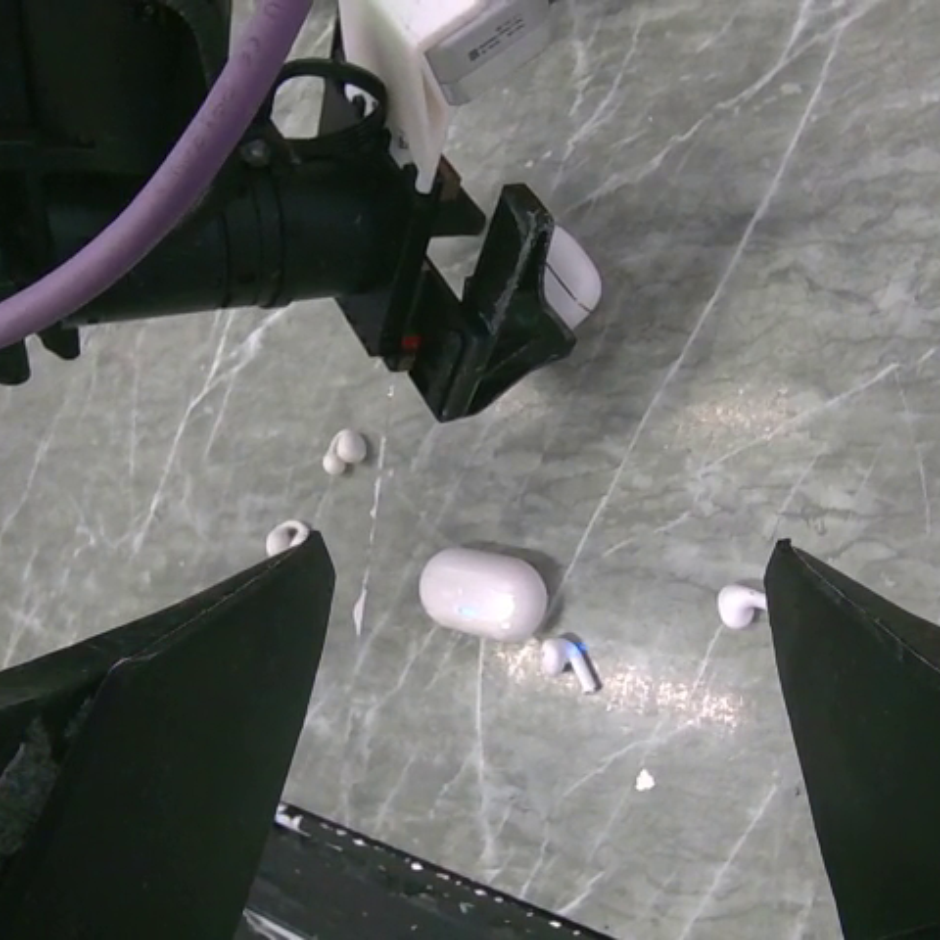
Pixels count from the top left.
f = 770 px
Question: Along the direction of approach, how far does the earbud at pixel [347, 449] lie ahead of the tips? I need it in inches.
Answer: Estimated 7.6 in.

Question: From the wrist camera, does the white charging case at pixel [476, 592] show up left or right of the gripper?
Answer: Hmm, left.

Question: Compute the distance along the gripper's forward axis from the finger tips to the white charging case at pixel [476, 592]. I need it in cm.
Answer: Close to 10.4 cm.

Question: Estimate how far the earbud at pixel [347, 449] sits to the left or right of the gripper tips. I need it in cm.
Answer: My estimate is 11.8 cm to the left.

